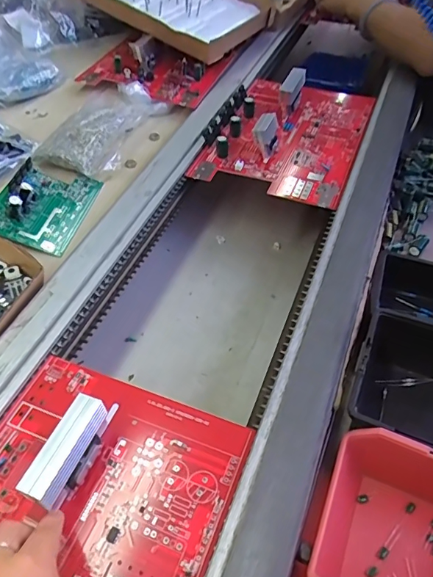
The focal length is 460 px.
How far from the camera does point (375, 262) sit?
0.472 m

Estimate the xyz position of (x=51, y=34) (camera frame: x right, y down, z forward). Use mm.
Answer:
(-289, -445, 800)

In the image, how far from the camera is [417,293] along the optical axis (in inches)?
20.10

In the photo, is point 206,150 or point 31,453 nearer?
point 31,453

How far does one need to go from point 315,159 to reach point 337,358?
32.2 cm

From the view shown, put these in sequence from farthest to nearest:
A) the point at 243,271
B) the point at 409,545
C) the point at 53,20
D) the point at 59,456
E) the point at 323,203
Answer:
the point at 53,20
the point at 243,271
the point at 323,203
the point at 409,545
the point at 59,456

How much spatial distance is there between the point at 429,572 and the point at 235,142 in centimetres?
54.9

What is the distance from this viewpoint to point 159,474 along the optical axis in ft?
1.134

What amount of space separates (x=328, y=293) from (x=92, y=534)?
0.948ft

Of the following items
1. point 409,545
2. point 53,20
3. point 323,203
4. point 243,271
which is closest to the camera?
point 409,545

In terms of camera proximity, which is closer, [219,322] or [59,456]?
[59,456]

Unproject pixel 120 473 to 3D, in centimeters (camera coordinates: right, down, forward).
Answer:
(-7.3, 14.1, 34.7)

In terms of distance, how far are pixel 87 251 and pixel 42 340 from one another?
11.5 cm

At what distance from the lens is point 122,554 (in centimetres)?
31.0

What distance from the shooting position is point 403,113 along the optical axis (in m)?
0.642

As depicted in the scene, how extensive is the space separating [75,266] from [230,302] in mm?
210

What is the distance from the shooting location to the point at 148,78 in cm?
73.9

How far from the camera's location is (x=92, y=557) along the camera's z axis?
1.015ft

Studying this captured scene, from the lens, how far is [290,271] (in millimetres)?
618

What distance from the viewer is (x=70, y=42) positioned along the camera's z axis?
0.803m

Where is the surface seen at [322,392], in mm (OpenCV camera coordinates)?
(89, 87, 381)

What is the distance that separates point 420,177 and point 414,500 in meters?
0.443
